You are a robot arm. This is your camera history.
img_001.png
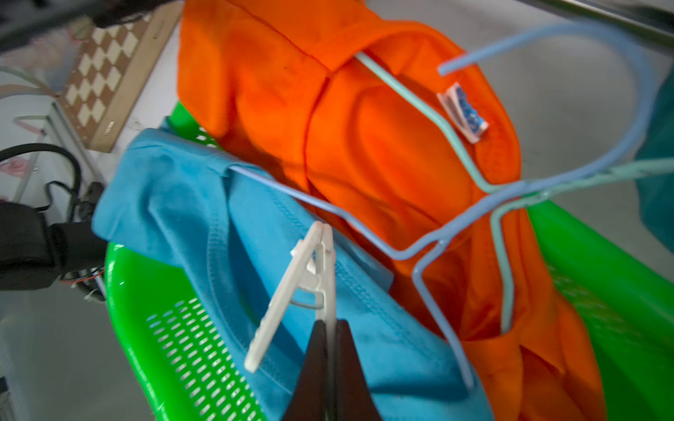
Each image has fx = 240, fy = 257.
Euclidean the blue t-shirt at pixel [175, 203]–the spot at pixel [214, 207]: 32 mm
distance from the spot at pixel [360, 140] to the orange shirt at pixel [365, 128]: 6 mm
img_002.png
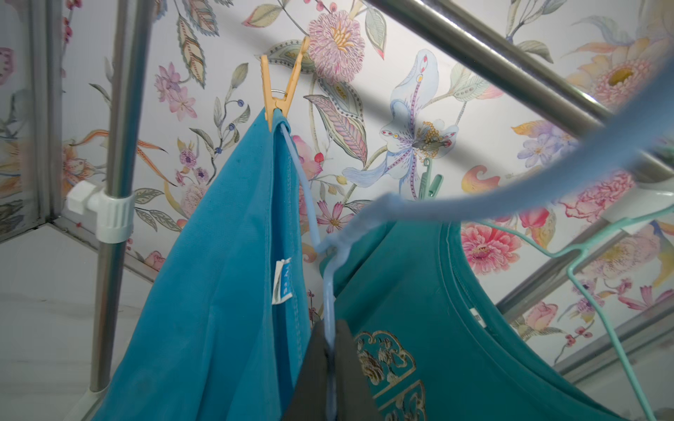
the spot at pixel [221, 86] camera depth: 423 mm
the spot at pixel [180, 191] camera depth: 526 mm
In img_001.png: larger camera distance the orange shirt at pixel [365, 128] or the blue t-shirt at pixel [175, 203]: the blue t-shirt
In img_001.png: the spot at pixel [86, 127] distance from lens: 352 mm
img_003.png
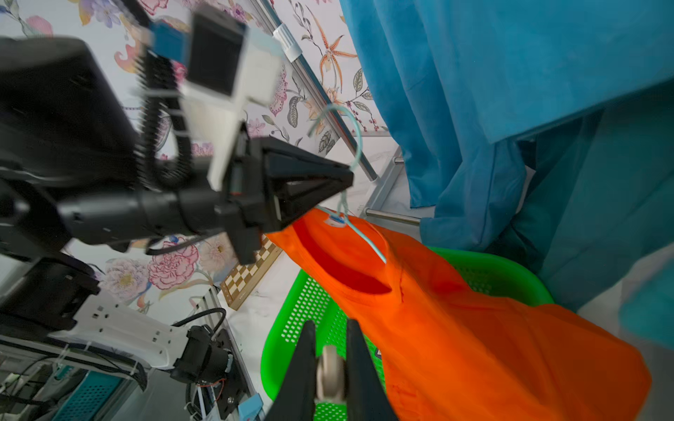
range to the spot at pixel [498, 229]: 284 mm
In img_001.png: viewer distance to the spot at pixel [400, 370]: 116 mm
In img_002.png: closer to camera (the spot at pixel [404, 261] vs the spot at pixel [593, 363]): the spot at pixel [404, 261]
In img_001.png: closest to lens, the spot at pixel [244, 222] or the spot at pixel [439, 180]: the spot at pixel [439, 180]
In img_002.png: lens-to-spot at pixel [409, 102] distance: 388 mm
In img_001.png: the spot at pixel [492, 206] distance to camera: 98 mm
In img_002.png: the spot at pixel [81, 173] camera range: 542 mm
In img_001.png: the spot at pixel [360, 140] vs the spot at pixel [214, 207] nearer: the spot at pixel [360, 140]
